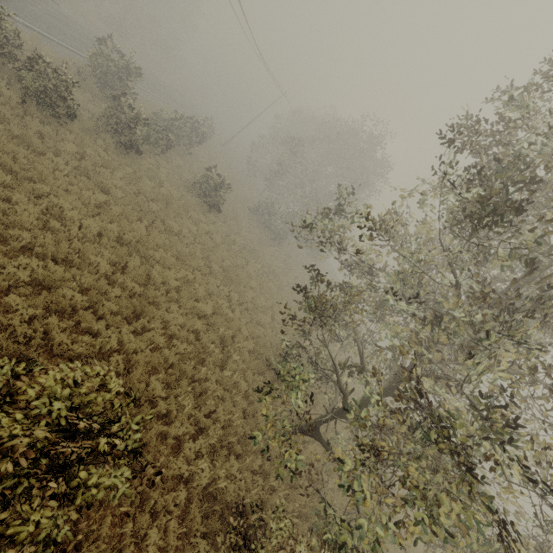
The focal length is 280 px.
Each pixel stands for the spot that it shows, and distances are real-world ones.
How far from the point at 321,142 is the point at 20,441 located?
2949cm

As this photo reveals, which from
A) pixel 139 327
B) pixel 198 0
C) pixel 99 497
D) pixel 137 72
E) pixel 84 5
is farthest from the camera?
pixel 198 0

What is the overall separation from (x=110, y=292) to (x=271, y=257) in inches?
659

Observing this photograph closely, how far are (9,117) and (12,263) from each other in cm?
715

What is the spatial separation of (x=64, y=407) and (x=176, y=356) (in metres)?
5.61

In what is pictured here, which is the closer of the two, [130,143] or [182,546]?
[182,546]

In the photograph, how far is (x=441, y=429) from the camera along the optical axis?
12.9 feet

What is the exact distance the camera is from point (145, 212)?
45.2 feet

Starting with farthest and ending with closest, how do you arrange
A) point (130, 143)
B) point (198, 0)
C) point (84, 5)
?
point (198, 0), point (84, 5), point (130, 143)

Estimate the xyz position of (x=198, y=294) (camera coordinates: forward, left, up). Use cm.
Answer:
(1222, 346, -78)

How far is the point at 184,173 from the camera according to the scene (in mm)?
21797

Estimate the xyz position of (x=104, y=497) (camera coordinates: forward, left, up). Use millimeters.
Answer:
(5555, 3446, -4435)

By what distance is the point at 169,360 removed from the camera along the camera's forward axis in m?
8.83

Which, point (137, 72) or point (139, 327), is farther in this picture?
point (137, 72)

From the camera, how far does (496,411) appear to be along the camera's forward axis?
4035mm

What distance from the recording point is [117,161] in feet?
48.1

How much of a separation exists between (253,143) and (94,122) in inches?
1092

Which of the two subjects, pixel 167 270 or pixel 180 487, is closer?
pixel 180 487

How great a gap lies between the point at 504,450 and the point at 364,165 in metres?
26.2

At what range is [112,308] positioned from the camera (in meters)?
8.71

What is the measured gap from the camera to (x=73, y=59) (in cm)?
1892

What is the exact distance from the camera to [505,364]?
11.7 feet

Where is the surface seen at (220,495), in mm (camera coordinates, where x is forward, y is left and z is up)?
(7387, 1489, -5852)
